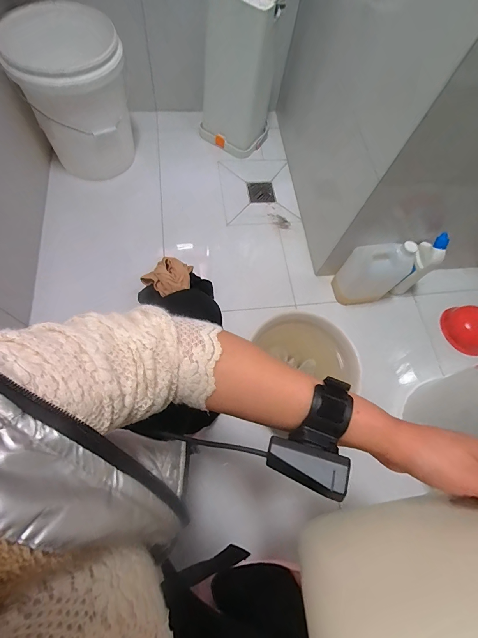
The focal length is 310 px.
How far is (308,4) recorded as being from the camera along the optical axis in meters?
0.930

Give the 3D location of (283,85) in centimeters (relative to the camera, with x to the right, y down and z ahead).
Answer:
(16.0, -85.6, 113.2)

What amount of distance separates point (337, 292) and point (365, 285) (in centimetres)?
12.4

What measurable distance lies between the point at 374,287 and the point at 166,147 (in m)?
0.922

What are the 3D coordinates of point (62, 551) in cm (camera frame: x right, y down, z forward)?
(-7.5, 9.8, 12.9)

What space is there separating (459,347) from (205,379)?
101.4 cm

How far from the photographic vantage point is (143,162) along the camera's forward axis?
113.2 cm

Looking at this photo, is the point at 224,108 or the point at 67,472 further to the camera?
the point at 224,108

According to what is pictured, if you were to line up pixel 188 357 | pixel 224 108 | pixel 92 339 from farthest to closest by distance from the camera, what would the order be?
pixel 224 108 > pixel 188 357 > pixel 92 339

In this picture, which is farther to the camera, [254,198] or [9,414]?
[254,198]

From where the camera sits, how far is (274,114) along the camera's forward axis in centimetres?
119.1

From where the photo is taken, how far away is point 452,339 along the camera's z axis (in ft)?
3.273

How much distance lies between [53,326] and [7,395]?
10.3 centimetres

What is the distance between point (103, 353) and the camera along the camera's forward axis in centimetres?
22.1

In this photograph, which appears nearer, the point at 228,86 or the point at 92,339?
the point at 92,339

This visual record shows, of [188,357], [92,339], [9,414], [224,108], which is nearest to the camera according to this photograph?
[9,414]

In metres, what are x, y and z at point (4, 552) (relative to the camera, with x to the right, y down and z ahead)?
(-0.086, 0.085, 0.111)

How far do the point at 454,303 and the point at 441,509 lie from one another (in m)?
0.951

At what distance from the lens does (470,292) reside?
106.9 centimetres

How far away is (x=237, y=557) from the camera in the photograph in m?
0.742

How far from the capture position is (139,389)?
0.238 m

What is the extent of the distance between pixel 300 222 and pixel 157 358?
0.982m

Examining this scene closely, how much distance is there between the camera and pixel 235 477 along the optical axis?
31.74 inches
